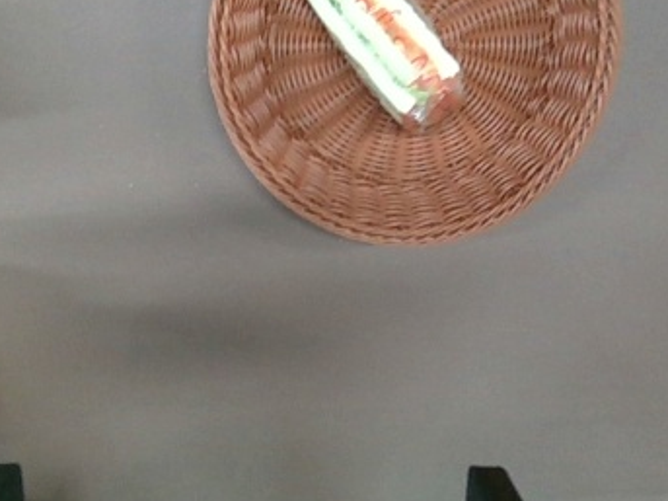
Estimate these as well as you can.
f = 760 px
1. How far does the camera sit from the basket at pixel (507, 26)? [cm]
57.7 cm
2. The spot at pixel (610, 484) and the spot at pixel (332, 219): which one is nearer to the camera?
The spot at pixel (332, 219)
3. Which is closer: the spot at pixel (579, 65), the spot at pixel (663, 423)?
The spot at pixel (579, 65)
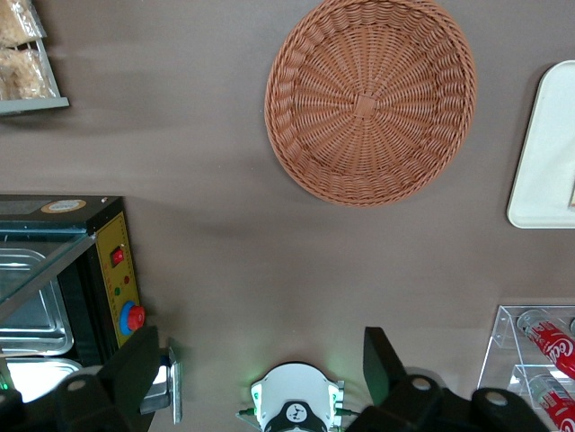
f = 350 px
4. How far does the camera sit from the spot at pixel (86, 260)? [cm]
49.4 cm
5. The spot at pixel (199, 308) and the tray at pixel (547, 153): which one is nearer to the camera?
The tray at pixel (547, 153)
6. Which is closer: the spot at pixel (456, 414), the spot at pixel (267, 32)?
The spot at pixel (456, 414)
